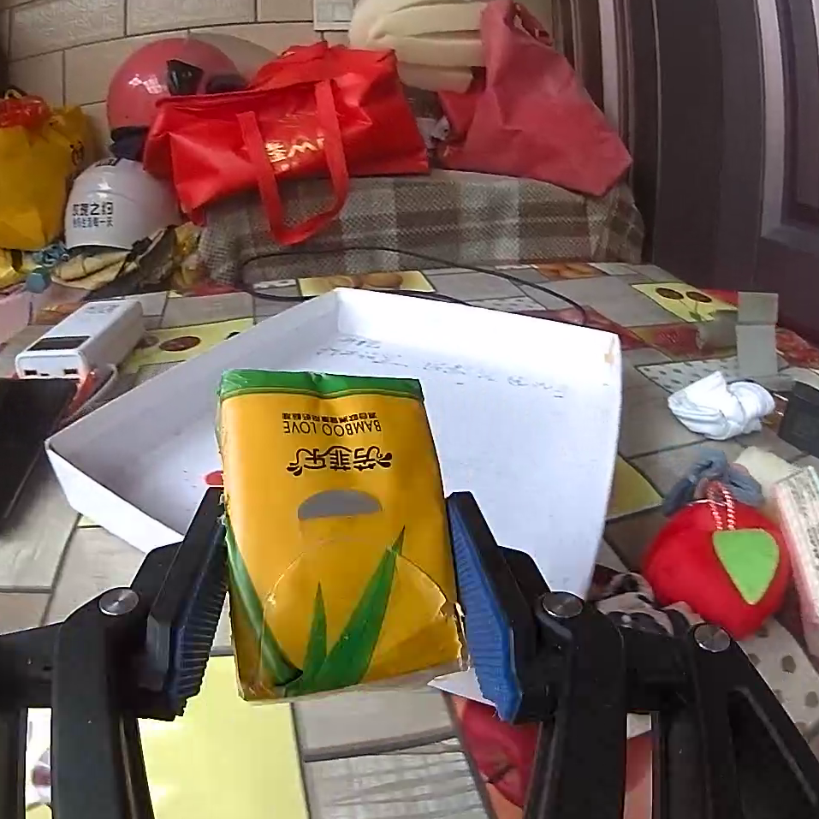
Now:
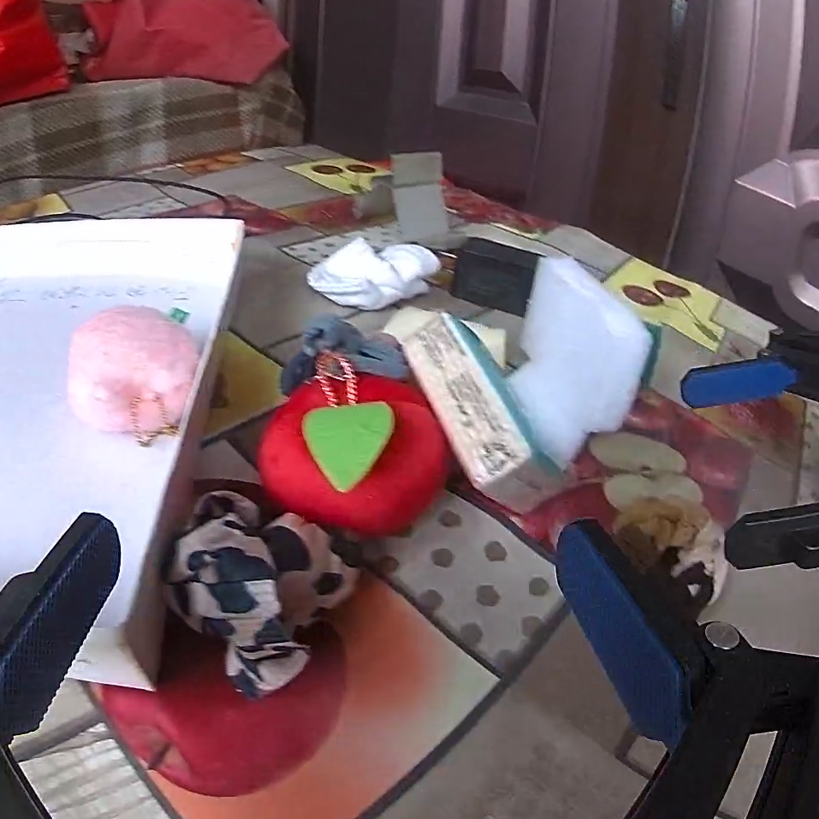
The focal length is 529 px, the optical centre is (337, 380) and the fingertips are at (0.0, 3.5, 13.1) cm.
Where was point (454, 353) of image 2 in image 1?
[815, 503]
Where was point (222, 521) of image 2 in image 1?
[636, 595]
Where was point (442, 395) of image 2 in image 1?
[802, 539]
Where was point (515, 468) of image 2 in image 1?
out of view
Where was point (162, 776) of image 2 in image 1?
[497, 790]
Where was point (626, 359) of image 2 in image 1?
out of view
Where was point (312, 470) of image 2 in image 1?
[723, 580]
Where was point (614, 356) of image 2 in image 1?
out of view
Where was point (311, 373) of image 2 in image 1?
[700, 496]
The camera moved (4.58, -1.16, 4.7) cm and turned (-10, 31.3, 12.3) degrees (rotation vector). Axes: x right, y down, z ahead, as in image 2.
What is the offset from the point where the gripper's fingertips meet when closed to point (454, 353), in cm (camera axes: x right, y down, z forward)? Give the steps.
In image 1: (815, 503)
Lens distortion: too large to triangulate
Estimated depth ≈ 19.5 cm
Right of the camera = (x - centre x) × depth / focal length = (454 - 337) × 19.5 / 529 = 4.3 cm
Down from the camera = (y - centre y) × depth / focal length = (353 - 380) × 19.5 / 529 = -1.0 cm
From the fingertips = (right, down, depth) - fingertips = (4.3, -1.0, 19.5) - (0.0, 3.5, 13.1) = (4.3, -4.5, 6.4) cm
Is that point where the fingertips would close? no
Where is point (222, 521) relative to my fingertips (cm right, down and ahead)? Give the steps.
In image 1: (636, 595)
Lens distortion: too large to triangulate
Estimated depth ≈ 15.0 cm
Right of the camera ≈ -3.4 cm
Down from the camera ≈ 4.2 cm
From the fingertips = (right, down, depth) - fingertips = (-3.4, 4.2, 15.0) - (0.0, 3.5, 13.1) = (-3.4, 0.7, 1.9) cm
Is that point where the fingertips would close? no
